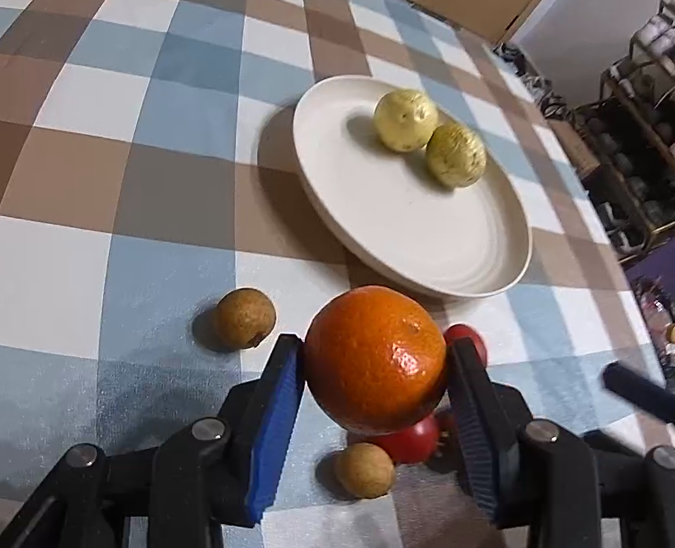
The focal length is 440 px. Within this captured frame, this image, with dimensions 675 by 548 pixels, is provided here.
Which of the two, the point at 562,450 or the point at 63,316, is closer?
the point at 562,450

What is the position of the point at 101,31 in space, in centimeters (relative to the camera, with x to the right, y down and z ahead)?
(-18.4, -17.7, 25.6)

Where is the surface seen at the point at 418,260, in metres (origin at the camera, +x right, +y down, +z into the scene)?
(0.052, -0.008, 0.276)

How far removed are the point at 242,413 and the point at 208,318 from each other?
12.2cm

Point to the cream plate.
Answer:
(315,173)

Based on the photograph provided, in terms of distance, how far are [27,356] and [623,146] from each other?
1890mm

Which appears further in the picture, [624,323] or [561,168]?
[561,168]

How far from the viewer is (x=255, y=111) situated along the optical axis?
28.6cm

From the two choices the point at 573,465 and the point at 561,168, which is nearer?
the point at 573,465

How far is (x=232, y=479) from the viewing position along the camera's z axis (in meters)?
0.070

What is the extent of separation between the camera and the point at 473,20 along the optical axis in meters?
2.136

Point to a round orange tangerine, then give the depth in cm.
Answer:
(374, 368), 9.7 cm

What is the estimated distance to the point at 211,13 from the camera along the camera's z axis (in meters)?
0.326

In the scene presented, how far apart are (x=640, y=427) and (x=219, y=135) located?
1.374ft

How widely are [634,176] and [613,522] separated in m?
1.592

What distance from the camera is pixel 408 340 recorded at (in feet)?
0.334

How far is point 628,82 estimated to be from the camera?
1.323m

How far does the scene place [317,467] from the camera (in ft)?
0.605

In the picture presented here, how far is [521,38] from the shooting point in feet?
7.312
